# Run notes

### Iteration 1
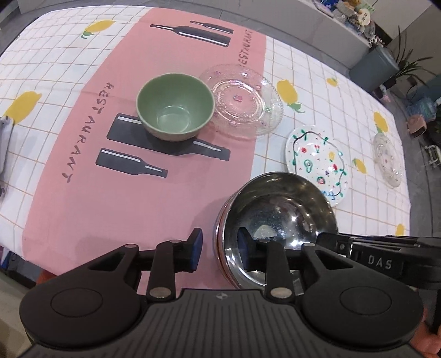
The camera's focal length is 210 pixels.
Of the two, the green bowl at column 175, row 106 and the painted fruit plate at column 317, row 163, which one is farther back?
painted fruit plate
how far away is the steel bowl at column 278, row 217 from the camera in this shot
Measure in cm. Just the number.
20.7
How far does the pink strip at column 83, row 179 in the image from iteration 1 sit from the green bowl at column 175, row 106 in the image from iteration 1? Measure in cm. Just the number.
16.4
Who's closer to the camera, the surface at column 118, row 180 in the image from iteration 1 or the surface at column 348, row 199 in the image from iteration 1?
surface at column 118, row 180 in the image from iteration 1

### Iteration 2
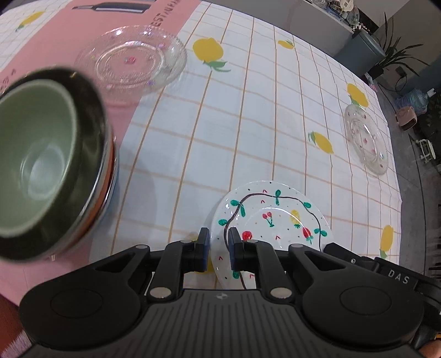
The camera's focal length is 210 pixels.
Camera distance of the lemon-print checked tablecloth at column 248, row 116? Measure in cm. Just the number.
24.6
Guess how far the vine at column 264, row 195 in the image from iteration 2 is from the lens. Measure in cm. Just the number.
21.0

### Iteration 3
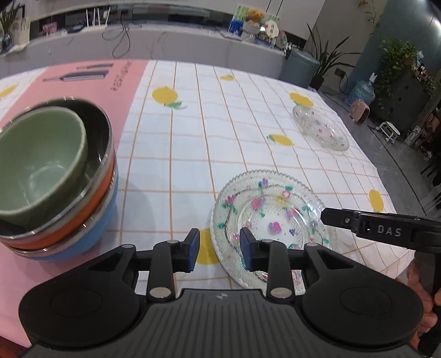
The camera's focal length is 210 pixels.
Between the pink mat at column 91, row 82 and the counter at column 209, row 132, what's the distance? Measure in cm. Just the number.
27.6
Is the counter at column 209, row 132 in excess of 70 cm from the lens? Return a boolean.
false

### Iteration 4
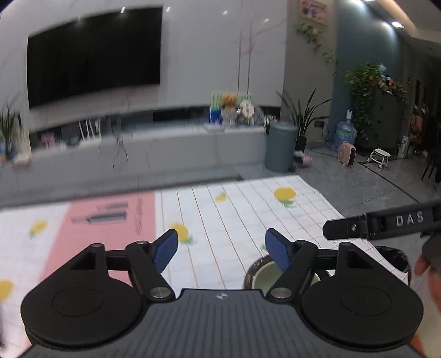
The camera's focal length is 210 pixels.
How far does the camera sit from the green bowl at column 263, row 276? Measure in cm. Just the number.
25.3
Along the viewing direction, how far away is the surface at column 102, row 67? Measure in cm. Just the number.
119.9
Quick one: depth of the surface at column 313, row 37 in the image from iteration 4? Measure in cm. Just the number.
163.0
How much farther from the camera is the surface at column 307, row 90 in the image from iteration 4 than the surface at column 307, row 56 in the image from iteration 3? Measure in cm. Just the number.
68.0
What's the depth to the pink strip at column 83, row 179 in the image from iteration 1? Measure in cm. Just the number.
22.7
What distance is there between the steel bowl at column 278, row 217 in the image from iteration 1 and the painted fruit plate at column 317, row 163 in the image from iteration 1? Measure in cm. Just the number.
17.5
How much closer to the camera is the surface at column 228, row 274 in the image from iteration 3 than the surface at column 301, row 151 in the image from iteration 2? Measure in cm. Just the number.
8.0
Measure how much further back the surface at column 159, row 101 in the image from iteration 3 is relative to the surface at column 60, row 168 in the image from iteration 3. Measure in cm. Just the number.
18.4
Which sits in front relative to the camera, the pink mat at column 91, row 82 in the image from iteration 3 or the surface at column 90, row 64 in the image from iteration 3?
pink mat at column 91, row 82 in the image from iteration 3
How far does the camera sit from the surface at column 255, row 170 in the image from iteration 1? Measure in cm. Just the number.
29.6
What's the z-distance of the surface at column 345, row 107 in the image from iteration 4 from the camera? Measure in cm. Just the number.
214.4
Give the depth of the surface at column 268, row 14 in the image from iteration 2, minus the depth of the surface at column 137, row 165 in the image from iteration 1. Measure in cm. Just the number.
74.8
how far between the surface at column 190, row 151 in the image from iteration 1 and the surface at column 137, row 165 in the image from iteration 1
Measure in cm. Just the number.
7.4
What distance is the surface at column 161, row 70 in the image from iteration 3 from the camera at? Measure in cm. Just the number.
40.5
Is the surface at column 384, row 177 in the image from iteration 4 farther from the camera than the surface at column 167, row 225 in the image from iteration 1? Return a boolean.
true
